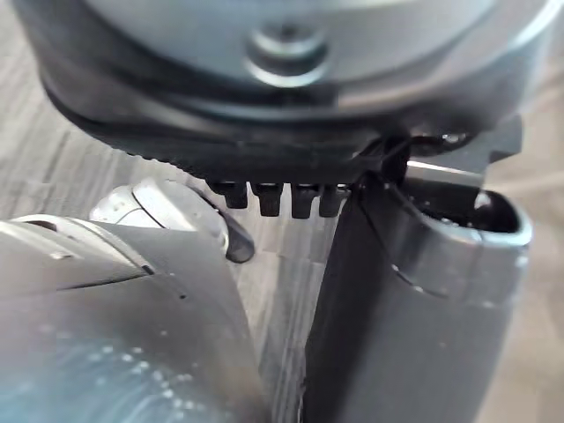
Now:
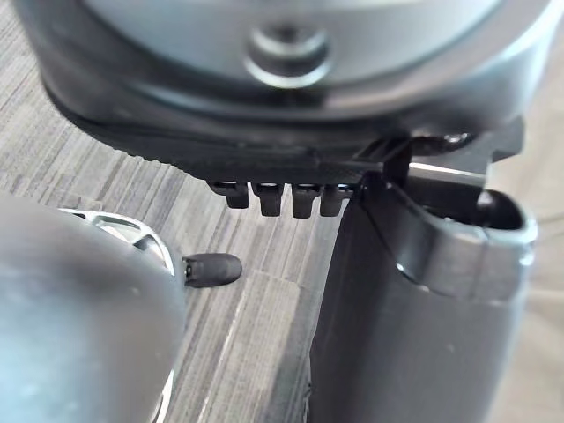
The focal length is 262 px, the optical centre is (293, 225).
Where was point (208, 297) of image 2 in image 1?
hidden
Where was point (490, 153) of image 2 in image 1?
on the gripper
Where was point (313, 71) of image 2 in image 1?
moved
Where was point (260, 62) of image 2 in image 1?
moved
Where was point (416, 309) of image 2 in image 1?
moved
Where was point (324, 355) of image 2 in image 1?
on the gripper
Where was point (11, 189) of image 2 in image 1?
out of view
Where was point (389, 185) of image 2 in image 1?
on the gripper
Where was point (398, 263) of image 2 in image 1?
moved
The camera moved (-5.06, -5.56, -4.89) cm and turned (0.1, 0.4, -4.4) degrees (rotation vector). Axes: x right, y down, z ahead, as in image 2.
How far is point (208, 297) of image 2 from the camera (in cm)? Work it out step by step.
Match in image 1: hidden, so can't triangulate
Estimated depth ≈ 55.5 cm
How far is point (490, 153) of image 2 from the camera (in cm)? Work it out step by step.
Match in image 1: it moves with the camera, so can't triangulate
Estimated depth ≈ 5.0 cm
